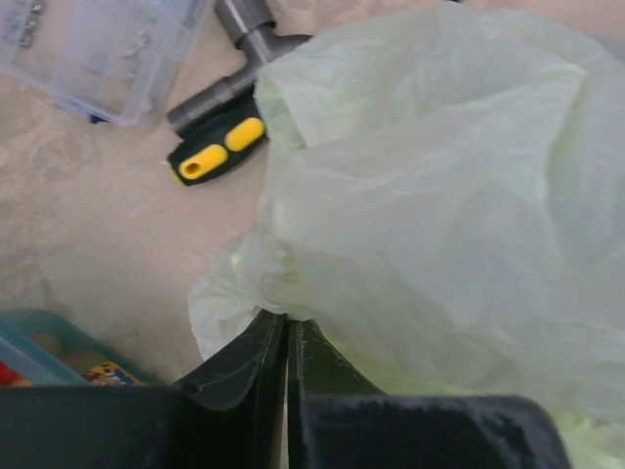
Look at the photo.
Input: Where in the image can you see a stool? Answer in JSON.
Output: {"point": null}
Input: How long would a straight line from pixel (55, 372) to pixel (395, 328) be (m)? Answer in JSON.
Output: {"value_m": 0.163}
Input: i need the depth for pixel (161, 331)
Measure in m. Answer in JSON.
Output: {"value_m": 0.280}
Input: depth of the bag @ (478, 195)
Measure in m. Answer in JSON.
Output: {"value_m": 0.167}
